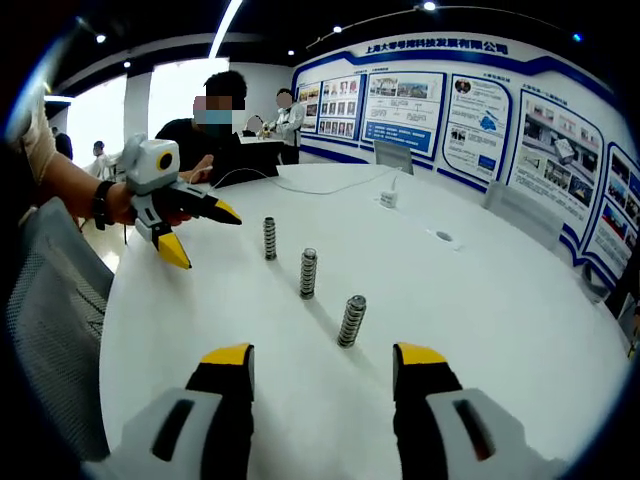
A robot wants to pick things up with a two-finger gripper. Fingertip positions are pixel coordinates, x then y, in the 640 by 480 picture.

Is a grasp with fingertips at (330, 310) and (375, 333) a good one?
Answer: Yes

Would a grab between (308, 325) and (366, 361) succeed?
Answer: No

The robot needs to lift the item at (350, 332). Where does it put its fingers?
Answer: [[331, 308], [373, 340]]

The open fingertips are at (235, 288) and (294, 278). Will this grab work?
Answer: No

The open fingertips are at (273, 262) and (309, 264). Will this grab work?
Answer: No

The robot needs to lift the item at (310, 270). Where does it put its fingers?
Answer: [[288, 276], [327, 276]]

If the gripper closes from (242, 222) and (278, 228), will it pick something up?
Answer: No

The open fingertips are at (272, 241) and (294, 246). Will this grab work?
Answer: No

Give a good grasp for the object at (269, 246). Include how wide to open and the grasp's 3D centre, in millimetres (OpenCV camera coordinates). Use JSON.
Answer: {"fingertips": [[251, 238], [288, 241]], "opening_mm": 51, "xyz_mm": [-71, -9, 269]}

